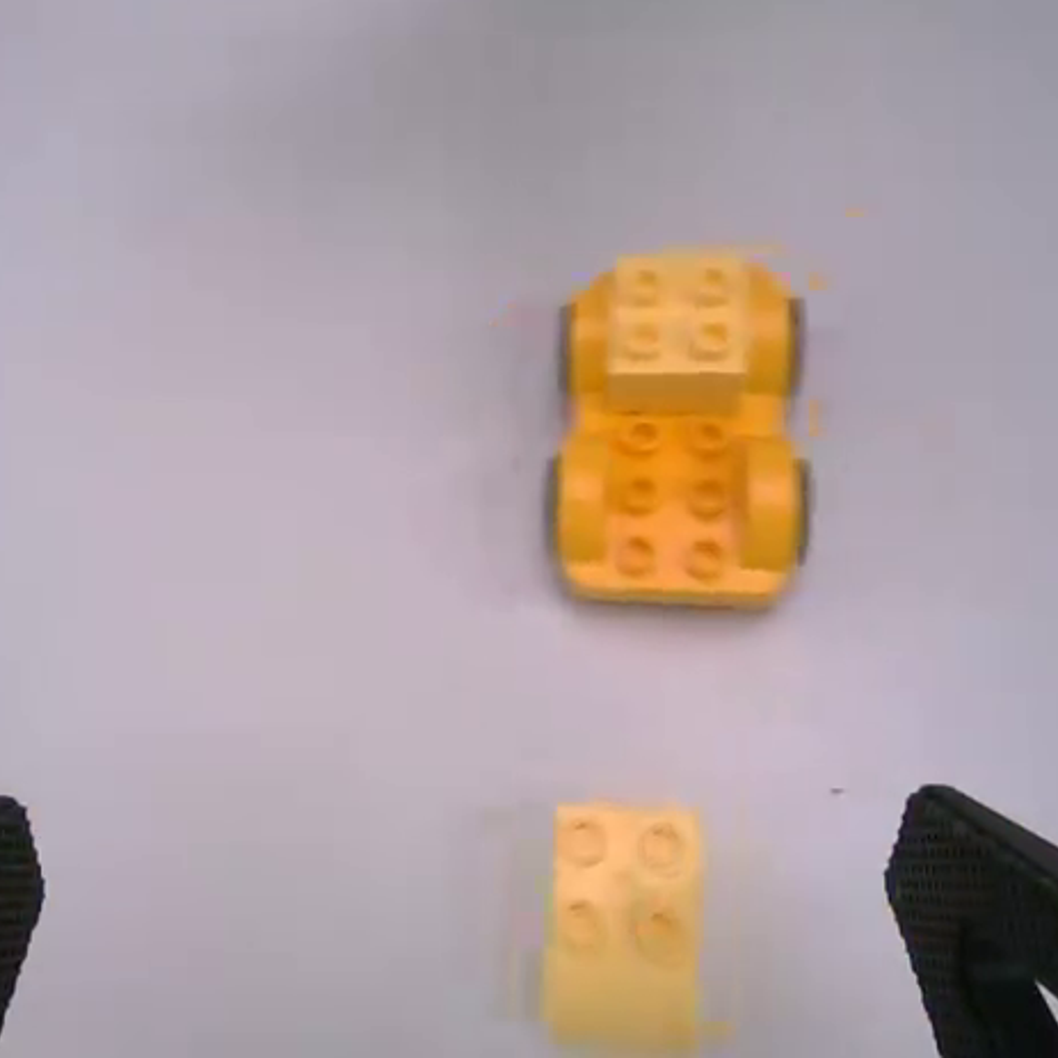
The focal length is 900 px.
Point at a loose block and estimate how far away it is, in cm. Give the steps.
Position in the image: (622, 924)
Opposite edges: (548, 926), (701, 930)
Span in pixels = √((701 − 548)² + (930 − 926)²) = 153 px
Real span ≈ 3.1 cm
Depth = focal length × real span ÷ span in pixels = 900 × 3.1 ÷ 153 = 18.2 cm
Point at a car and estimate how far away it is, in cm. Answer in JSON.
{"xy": [679, 451], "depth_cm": 22.3}
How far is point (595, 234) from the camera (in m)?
0.283
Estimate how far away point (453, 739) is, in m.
0.225
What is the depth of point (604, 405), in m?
0.232
